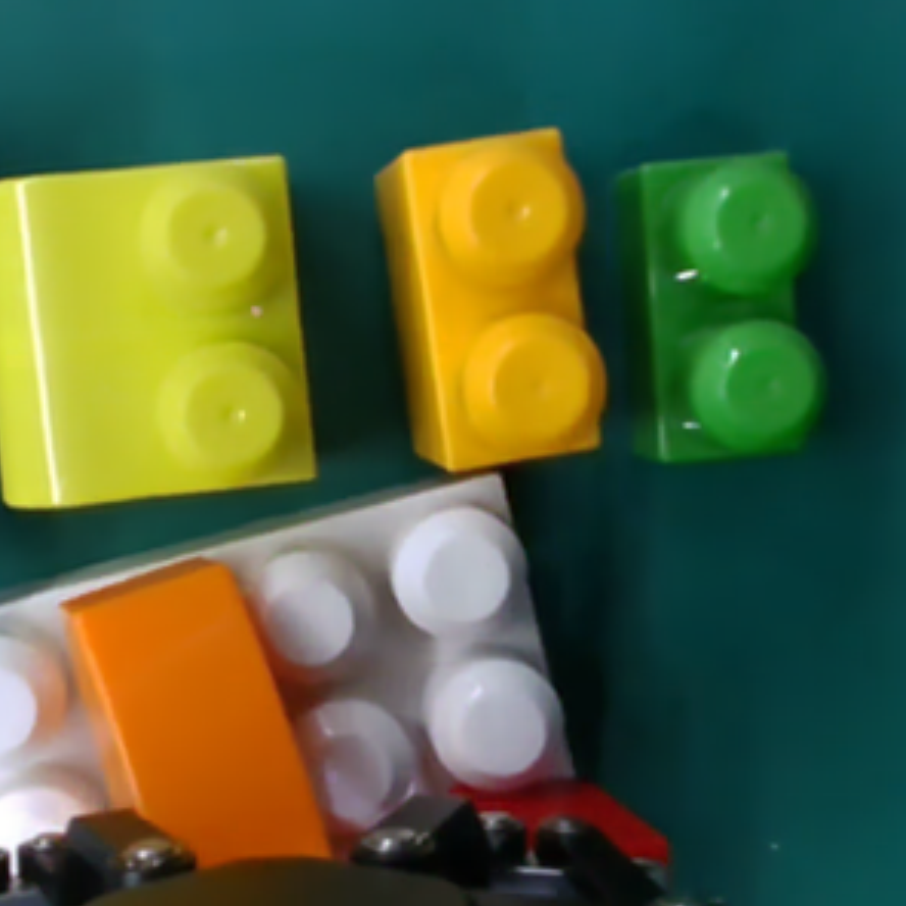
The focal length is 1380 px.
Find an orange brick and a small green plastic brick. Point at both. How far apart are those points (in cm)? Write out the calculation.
Orange brick: at (175, 684), depth ≈ 25.7 cm
Small green plastic brick: at (714, 212), depth ≈ 27.5 cm
Offset across the image ≈ 13.9 cm
Depth offset = 27.5 - 25.7 = 1.8 cm
Total distance = sqrt(offset across the image^2 + depth offset^2) = sqrt(13.9^2 + 1.8^2) = 14.0 cm
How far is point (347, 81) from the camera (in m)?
0.303
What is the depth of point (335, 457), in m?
0.310
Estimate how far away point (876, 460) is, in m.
0.319
